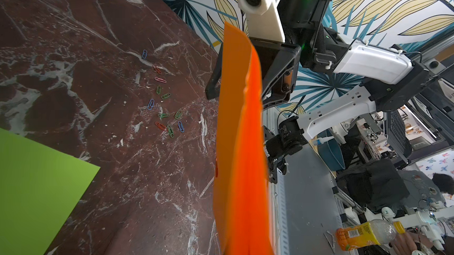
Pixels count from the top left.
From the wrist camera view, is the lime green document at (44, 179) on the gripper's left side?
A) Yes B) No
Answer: A
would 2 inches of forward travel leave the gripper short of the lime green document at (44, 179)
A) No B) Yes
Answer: B
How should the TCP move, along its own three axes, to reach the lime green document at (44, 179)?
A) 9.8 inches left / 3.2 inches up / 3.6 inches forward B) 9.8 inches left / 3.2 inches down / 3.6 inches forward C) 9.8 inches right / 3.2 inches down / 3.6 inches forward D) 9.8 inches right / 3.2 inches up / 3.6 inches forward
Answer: B
